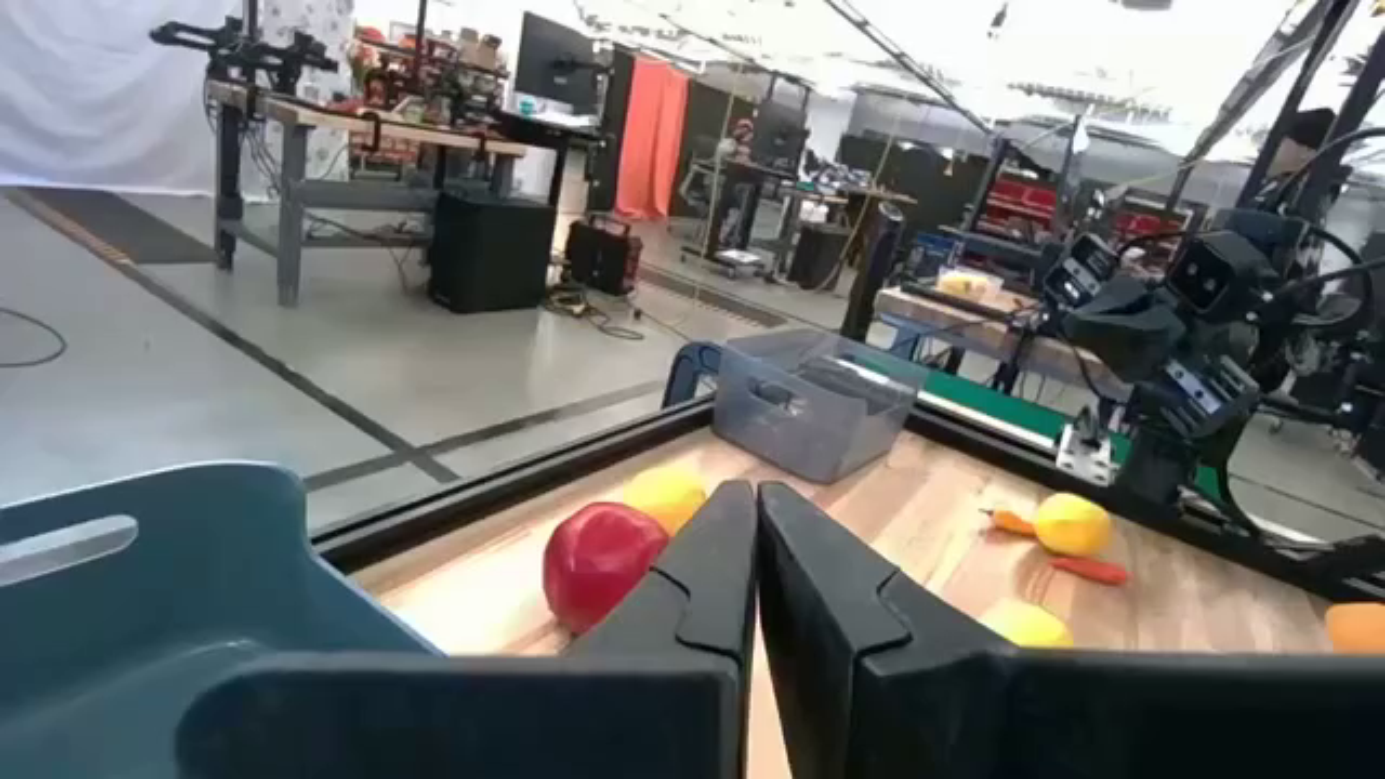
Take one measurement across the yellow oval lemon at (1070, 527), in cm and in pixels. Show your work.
Physical size ≈ 4.6 cm
Opposite edges: (1058, 553), (1084, 501)
Apparent size = sqrt((1084 - 1058)^2 + (553 - 501)^2) = 58 px
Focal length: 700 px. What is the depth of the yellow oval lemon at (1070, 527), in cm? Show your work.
Distance from the camera = focal length * physical size / apparent size = 700 * 4.6 / 58 = 55.5 cm
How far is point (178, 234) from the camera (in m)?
3.762
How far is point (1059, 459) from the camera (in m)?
0.720
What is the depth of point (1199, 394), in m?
0.502
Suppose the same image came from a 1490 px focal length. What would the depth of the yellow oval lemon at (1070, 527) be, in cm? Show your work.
Distance from the camera = focal length * physical size / apparent size = 1490 * 4.6 / 58 = 118.2 cm
